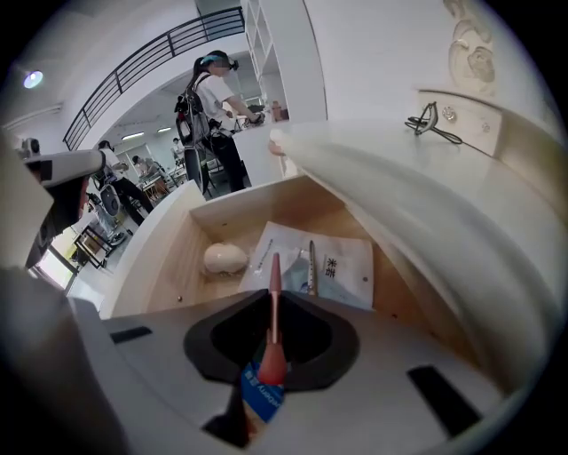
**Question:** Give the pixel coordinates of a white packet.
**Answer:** (345, 271)

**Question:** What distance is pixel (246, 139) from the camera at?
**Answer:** 28.2 in

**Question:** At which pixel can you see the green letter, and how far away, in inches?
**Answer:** No green letter in this image

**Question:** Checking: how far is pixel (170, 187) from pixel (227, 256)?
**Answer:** 144.3 in

